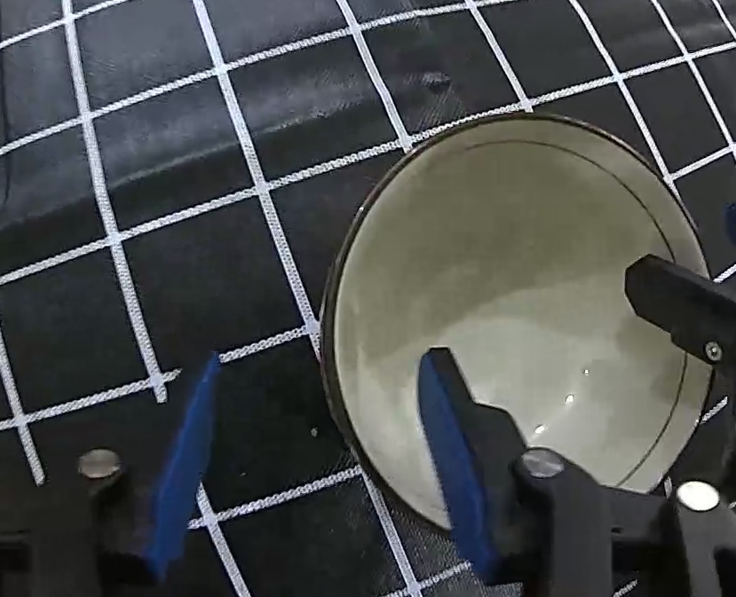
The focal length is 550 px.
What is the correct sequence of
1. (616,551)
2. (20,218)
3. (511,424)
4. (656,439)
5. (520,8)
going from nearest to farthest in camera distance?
(616,551)
(511,424)
(656,439)
(20,218)
(520,8)

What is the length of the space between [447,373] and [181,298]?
0.093 meters

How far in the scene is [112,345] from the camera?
157 mm

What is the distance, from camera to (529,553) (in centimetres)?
7.1

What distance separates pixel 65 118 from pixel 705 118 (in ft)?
0.873

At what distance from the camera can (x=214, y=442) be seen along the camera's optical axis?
15.9 cm

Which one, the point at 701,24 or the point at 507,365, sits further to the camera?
the point at 701,24

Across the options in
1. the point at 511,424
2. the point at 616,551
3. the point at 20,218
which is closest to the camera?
the point at 616,551

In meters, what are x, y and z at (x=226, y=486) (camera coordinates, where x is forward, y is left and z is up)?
(0.158, 0.042, -0.059)

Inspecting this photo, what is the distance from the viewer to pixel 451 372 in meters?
0.108

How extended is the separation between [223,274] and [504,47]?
136mm

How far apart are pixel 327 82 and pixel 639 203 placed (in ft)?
0.363

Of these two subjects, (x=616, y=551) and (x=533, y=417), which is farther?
(x=533, y=417)

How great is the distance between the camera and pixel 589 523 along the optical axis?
2.72 inches

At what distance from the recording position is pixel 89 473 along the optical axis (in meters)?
0.075

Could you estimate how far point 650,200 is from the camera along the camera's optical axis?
5.20 inches

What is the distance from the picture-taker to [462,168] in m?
0.131

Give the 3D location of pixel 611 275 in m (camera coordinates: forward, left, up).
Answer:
(0.149, -0.072, 0.005)

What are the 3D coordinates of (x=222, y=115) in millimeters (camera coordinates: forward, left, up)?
(170, 49, 61)

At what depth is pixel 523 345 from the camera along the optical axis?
16.6cm

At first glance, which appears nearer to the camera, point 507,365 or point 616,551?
point 616,551

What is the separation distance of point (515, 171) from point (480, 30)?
0.087 m

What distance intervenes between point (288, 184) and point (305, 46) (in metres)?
0.053
